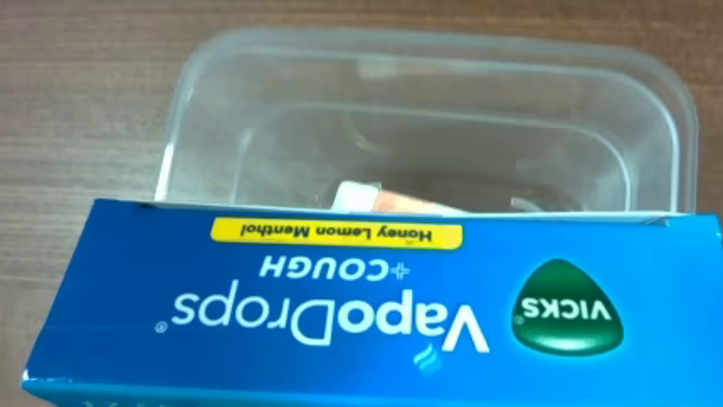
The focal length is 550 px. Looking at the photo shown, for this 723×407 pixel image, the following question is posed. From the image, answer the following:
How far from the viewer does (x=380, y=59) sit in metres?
0.144

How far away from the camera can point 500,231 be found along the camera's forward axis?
2.77 inches

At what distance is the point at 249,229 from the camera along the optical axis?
0.237ft

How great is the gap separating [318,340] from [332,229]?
0.015m

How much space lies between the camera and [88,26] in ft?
0.968

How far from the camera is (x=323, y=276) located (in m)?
0.067

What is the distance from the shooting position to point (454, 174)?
0.232m

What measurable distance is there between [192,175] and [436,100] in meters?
0.074

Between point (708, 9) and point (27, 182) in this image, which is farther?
point (27, 182)

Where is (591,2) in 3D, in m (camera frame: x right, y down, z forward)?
(0.102, -0.089, 0.236)

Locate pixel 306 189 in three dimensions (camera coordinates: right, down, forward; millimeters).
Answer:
(-23, -6, 243)

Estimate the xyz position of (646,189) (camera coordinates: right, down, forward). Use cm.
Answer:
(7.5, -0.4, 13.7)

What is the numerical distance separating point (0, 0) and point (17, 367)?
7.71 inches

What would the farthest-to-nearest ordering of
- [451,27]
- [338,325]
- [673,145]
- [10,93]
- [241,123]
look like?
[10,93] > [451,27] > [241,123] > [673,145] > [338,325]

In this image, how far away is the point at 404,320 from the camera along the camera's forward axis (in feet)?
0.209

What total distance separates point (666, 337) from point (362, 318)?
3.5 cm

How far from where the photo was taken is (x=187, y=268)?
0.069 meters

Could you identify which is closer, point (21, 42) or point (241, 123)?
point (241, 123)

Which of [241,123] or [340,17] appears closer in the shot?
[241,123]

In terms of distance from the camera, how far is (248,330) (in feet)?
0.209

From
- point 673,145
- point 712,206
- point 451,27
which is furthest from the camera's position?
point 451,27

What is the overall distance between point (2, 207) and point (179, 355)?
0.892 ft

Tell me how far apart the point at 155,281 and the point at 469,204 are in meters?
0.176
